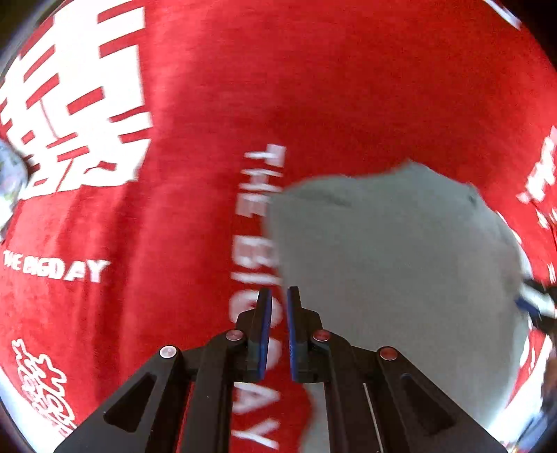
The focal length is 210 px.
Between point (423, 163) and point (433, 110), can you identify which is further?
point (423, 163)

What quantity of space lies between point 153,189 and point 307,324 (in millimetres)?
250

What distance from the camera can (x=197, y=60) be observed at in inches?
5.23

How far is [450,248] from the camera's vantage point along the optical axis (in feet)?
0.628

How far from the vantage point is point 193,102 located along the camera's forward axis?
17.2 centimetres

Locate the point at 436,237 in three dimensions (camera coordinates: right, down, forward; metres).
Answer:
(0.174, 0.000, 0.196)

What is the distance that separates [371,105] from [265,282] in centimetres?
19.4

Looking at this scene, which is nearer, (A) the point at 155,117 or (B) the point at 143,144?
(A) the point at 155,117

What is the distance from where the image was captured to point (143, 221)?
8.63 inches

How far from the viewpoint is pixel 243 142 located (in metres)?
0.224

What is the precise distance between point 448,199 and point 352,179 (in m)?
0.146

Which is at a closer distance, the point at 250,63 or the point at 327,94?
the point at 250,63

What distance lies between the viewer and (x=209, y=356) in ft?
0.203

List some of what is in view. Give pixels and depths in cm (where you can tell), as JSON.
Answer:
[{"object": "grey garment", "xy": [393, 265]}, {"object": "red cloth", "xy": [195, 223], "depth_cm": 20.3}]

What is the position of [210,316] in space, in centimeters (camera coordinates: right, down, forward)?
(-5.9, 6.6, 16.5)

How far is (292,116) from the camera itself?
19.4 cm

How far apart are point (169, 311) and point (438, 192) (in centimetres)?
33.0

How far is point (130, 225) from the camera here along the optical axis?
0.210 meters
